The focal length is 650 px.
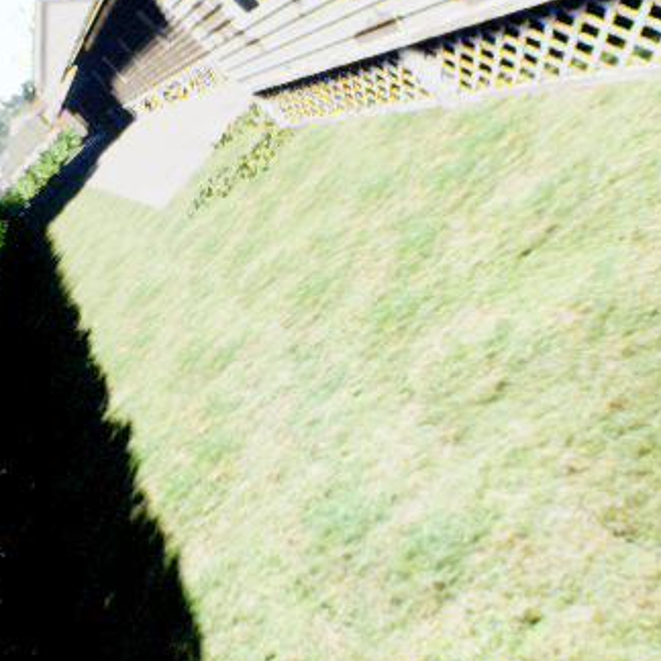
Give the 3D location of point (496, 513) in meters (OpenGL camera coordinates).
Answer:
(0.85, -0.97, -3.78)

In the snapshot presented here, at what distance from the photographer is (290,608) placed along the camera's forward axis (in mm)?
4237

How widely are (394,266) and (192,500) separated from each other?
2.79 meters

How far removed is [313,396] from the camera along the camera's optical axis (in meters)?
5.62

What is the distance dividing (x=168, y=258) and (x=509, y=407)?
8.63 m

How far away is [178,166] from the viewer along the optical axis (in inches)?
668

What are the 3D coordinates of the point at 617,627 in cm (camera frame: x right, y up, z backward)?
(115, -123, -306)

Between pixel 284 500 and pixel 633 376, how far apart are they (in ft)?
8.11

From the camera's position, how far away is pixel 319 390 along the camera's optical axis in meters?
5.62

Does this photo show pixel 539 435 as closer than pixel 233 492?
Yes

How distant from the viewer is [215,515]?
17.8ft

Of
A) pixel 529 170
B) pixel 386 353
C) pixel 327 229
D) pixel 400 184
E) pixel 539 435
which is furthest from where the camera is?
pixel 327 229

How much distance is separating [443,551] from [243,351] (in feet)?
12.2

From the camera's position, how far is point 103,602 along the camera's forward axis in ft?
18.5

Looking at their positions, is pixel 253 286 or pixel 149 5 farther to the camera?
pixel 149 5

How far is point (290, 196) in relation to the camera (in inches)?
365

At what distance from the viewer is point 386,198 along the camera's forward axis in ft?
23.5

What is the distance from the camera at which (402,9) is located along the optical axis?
21.5 feet

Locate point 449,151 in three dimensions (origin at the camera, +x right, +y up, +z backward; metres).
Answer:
(1.16, 1.84, -6.91)

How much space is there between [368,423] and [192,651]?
6.58 ft

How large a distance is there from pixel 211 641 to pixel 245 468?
1.45 m

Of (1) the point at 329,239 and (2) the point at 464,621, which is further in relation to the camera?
(1) the point at 329,239

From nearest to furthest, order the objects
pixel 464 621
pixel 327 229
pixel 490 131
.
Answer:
pixel 464 621 < pixel 490 131 < pixel 327 229
